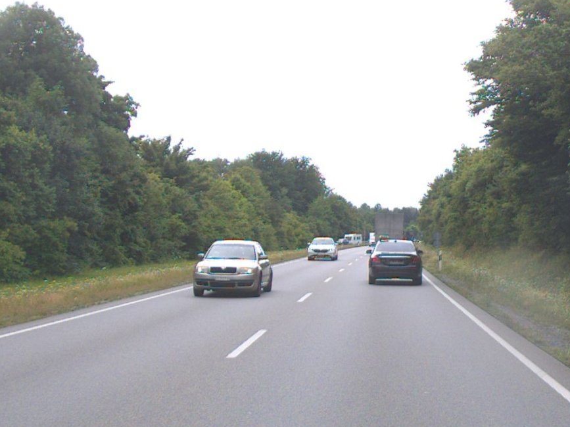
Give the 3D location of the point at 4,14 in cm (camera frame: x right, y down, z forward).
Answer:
(-1672, -1144, 6630)

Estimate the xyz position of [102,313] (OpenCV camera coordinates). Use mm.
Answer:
(-3661, 1935, 21903)

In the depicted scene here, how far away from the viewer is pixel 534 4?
35.1 metres

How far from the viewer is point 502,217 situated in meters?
61.9

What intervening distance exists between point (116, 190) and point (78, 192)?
1179cm

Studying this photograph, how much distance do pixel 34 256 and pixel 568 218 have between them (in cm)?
2419

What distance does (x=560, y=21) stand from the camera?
3247cm

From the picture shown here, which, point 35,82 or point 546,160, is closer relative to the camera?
point 546,160

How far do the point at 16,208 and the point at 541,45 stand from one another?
25271 mm

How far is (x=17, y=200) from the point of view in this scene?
1840 inches

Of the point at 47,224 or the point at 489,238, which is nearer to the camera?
the point at 47,224

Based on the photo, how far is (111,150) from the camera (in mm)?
64749

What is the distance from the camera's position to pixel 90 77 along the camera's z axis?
65.4m

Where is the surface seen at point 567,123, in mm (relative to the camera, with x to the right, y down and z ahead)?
(8909, -2746, 32919)

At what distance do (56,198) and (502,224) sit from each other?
2576 cm

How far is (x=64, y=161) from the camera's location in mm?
51818

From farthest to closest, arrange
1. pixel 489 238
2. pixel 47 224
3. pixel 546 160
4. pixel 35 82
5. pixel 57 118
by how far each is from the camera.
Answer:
pixel 489 238, pixel 35 82, pixel 57 118, pixel 47 224, pixel 546 160

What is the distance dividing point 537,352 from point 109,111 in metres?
58.1

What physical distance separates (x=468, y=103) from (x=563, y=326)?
20238 mm

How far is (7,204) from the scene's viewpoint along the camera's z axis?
151 ft

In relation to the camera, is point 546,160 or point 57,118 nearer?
point 546,160

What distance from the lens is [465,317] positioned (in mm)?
20577

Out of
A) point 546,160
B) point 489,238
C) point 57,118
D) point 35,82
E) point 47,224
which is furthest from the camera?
point 489,238
